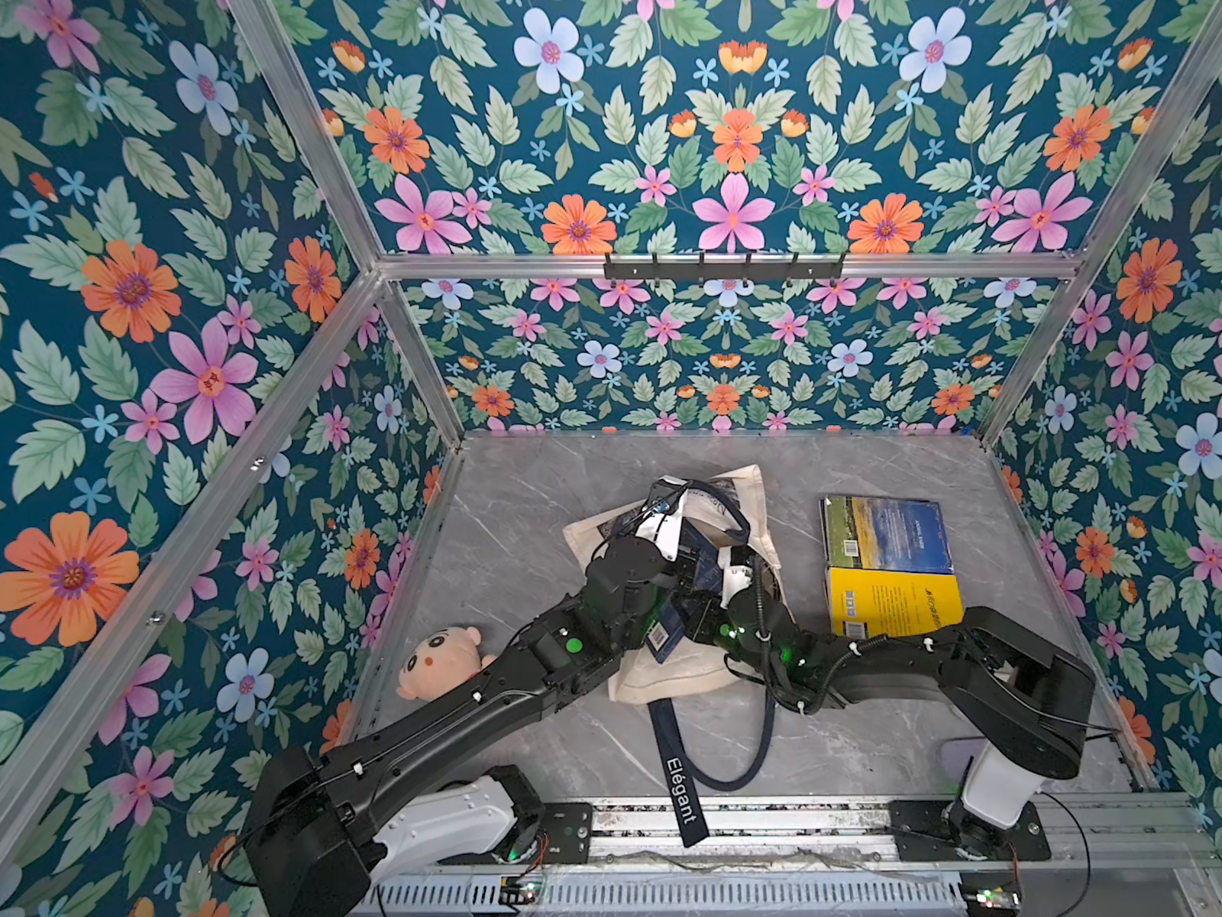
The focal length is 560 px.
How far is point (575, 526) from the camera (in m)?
0.904
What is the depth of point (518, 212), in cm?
89.1
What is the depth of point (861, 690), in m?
0.597
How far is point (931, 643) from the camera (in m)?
0.529
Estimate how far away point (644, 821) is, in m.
0.771
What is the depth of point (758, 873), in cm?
72.2
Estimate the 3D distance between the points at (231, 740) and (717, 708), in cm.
62.8
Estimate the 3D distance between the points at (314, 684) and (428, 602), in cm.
20.0
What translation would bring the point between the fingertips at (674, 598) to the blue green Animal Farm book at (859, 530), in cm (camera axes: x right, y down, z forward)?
32.5, -9.2, 14.3
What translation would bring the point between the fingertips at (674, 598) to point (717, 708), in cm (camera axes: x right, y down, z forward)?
6.7, 17.1, 1.2
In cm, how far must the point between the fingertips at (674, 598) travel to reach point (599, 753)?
24.9
